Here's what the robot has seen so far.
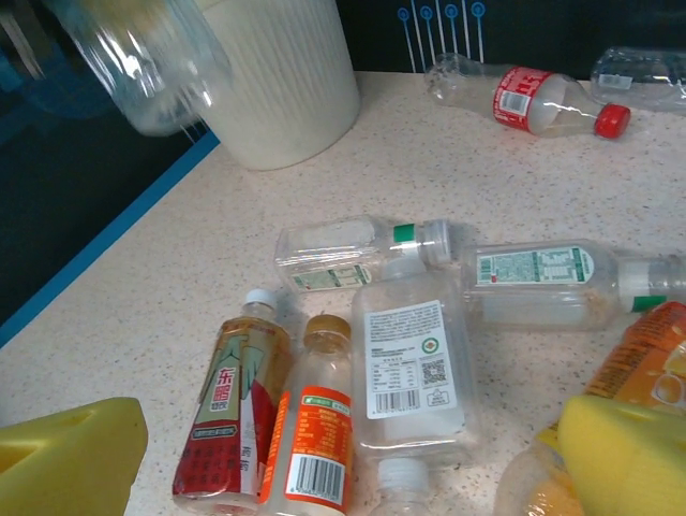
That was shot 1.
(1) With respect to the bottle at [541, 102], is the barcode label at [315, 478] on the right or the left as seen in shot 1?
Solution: left
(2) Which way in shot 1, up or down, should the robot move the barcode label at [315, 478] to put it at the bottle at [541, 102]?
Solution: up
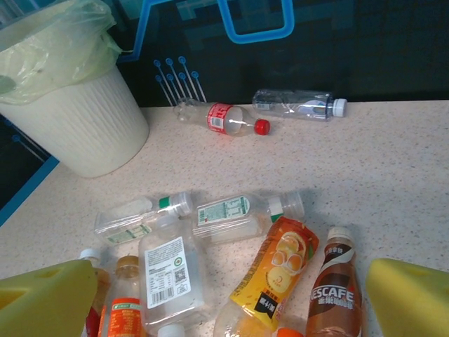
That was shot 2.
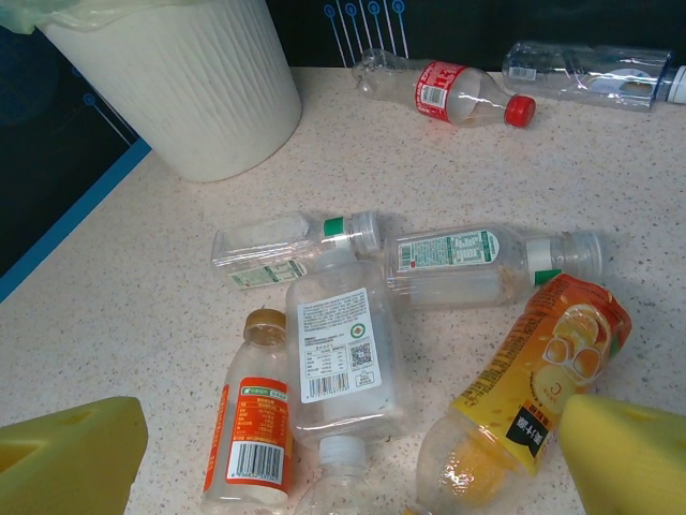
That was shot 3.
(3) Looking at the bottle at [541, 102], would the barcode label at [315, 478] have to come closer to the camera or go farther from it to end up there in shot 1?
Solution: farther
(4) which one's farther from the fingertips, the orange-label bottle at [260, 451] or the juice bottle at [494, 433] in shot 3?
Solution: orange-label bottle
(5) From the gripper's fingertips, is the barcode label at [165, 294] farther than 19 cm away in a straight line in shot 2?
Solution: yes
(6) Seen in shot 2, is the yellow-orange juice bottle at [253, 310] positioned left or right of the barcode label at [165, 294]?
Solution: right
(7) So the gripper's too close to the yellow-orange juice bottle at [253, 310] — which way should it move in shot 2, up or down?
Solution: up
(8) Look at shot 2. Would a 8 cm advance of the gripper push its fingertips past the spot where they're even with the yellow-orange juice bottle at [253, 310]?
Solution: no
